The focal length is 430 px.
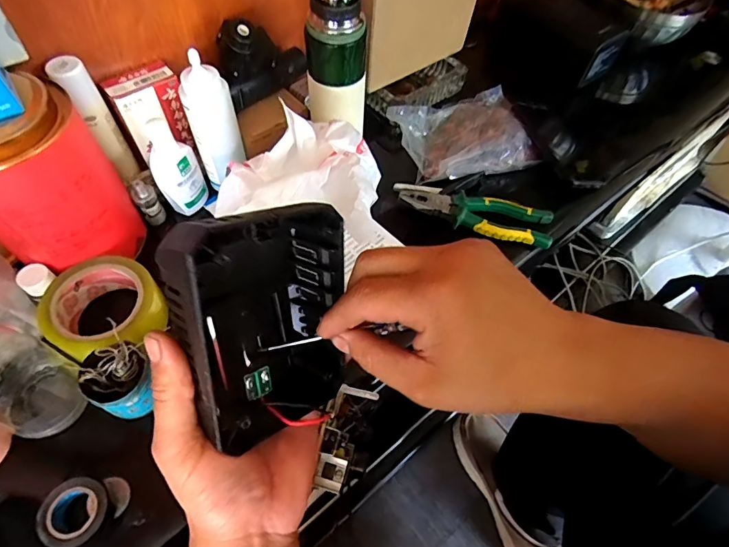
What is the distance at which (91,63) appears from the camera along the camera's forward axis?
46.4 centimetres

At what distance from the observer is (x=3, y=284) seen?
419 millimetres

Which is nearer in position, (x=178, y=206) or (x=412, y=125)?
(x=178, y=206)

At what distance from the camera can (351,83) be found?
481 millimetres

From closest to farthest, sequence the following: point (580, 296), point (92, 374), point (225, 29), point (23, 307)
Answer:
point (92, 374) < point (23, 307) < point (225, 29) < point (580, 296)

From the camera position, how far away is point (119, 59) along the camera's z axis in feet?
1.57

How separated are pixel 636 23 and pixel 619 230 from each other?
1.372 feet

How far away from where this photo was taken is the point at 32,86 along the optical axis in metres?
0.39

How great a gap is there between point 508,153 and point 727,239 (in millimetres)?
723

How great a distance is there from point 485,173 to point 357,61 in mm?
221

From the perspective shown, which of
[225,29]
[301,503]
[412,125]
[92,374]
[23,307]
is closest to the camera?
[301,503]

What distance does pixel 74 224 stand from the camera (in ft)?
1.37

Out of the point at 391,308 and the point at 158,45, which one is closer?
the point at 391,308

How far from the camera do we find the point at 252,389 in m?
0.26

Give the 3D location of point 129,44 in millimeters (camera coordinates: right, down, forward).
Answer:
(-251, -243, 476)

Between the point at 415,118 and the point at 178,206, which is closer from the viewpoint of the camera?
the point at 178,206

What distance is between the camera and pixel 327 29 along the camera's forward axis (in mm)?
442

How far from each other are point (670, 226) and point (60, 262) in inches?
44.76

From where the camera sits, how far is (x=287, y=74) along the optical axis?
0.56m

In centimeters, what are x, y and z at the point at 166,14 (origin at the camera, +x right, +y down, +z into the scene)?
(-21.4, -27.8, 48.4)

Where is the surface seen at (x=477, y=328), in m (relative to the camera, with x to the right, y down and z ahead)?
(0.053, 0.026, 0.199)

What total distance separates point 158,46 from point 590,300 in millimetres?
866

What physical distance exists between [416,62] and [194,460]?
24.97 inches
